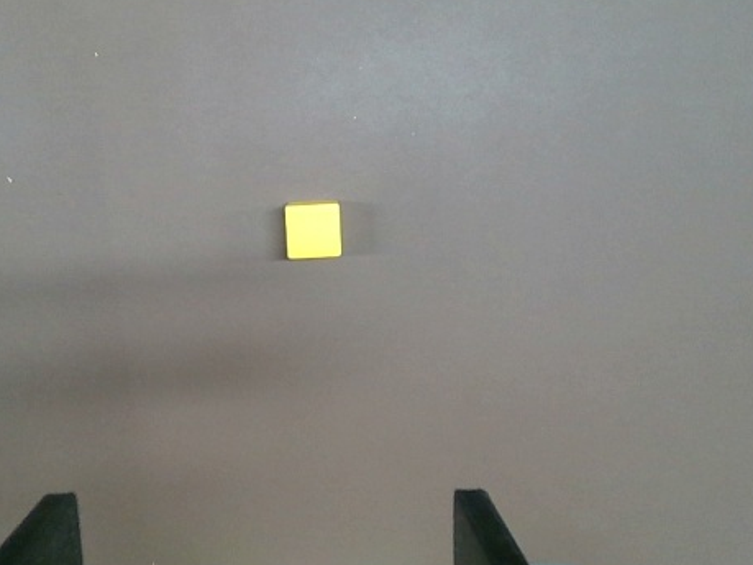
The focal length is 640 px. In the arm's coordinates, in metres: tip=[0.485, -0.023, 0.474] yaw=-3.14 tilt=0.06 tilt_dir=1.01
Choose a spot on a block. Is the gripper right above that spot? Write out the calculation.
Block: at (314, 229)
Spot straight below the gripper: (309, 254)
Gap right in the image ≈ 0.005 m
Gap up in the image ≈ 0.024 m
Image right, in the arm's axes = (cos(yaw), sin(yaw)) = (cos(-3.14), sin(-3.14)) = (-1.000, -0.002)
Image up, in the arm's axes = (-sin(yaw), cos(yaw)) = (0.002, -1.000)
Move = gap right × image right + gap up × image up = 0.005 × (-1.000, -0.002) + 0.024 × (0.002, -1.000) = (-0.005, -0.024) m
Goal = tip + move = (0.485, -0.023) + (-0.005, -0.024) = (0.480, -0.047) m
Length of the move = √((-0.005)² + (-0.024)²) = 0.025 m
Lined up (within 0.02 m)? 0.025 ≥ 0.02, so no
